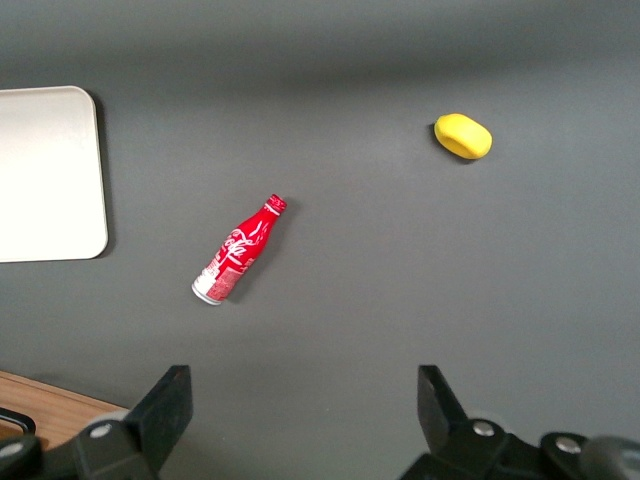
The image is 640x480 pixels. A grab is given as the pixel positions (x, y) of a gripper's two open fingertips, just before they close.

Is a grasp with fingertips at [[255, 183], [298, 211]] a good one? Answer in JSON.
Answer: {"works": false, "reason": "off_balance"}

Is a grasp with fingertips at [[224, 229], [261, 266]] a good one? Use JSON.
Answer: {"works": true}

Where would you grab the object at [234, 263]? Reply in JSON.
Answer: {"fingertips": [[224, 233], [263, 262]]}

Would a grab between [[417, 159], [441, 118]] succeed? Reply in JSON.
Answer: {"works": false, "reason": "slips"}

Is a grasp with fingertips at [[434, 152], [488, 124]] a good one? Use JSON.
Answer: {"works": true}

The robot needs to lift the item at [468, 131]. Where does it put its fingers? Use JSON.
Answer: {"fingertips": [[448, 158], [472, 118]]}

